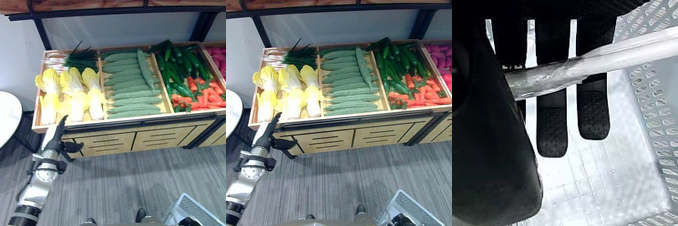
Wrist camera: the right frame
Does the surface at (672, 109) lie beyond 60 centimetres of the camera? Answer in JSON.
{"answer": false}
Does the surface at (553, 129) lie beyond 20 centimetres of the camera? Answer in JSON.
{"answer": false}
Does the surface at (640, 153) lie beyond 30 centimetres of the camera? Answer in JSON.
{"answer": true}
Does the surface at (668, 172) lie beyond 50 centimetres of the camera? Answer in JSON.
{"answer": false}
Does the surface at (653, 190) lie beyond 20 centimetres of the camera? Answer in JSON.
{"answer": true}
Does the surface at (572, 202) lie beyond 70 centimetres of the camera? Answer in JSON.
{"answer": false}
